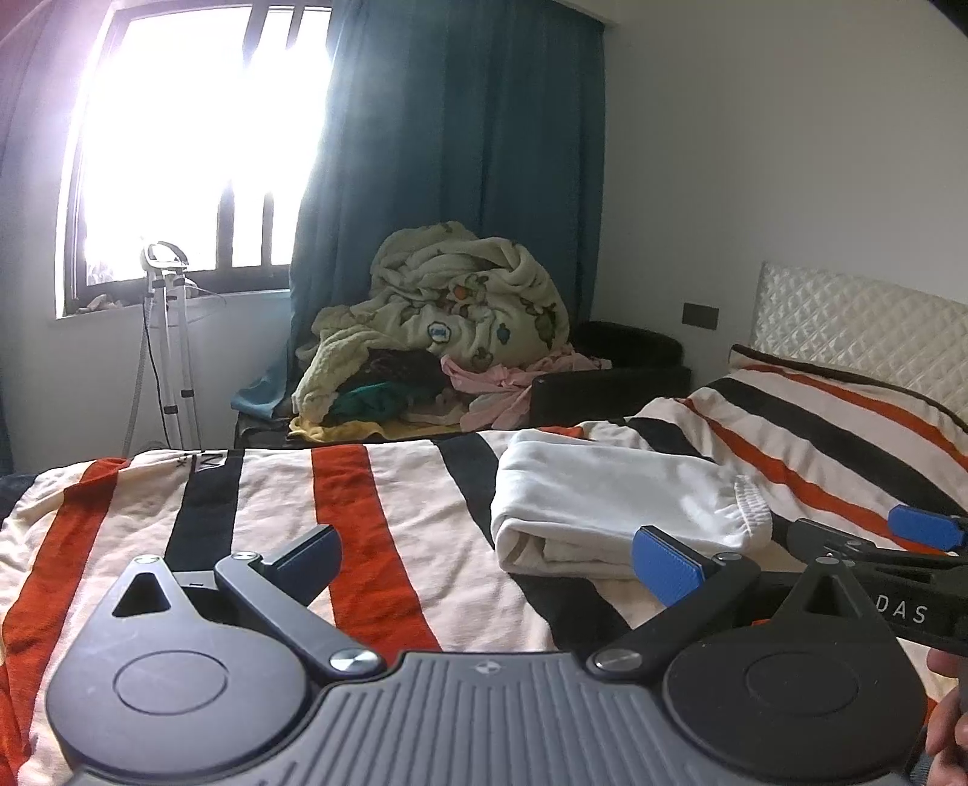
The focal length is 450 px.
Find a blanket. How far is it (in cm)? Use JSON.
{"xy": [452, 293], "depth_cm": 153.0}
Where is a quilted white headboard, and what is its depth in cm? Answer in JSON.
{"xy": [862, 315], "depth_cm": 92.1}
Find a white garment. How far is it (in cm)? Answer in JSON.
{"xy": [569, 506], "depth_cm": 54.5}
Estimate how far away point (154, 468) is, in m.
0.561
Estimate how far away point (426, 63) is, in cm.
145.1
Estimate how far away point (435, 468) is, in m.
0.721
